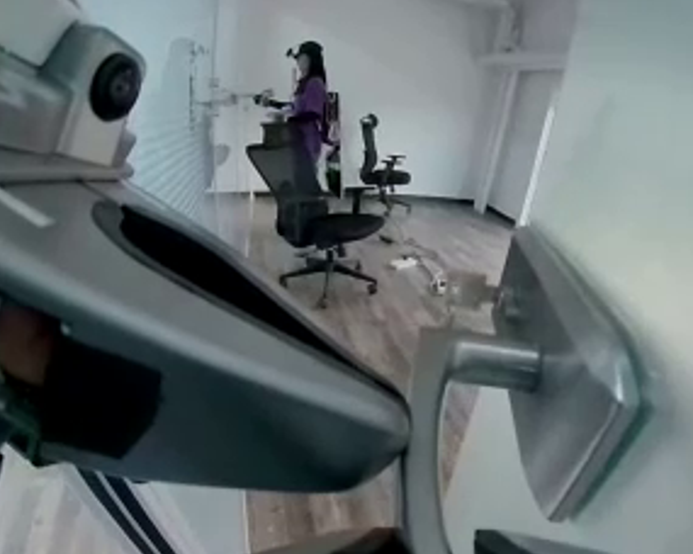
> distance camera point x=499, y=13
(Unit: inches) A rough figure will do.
Close to 157 inches.
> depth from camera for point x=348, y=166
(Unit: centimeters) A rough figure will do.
Depth: 448 centimeters.
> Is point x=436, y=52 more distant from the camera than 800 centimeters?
No.
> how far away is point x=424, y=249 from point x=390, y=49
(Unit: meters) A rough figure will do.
Looks like 2.59 meters.
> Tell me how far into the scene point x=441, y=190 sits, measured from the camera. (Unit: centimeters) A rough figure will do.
Somewhere near 486 centimeters.
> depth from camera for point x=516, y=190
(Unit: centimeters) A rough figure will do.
Around 438 centimeters.
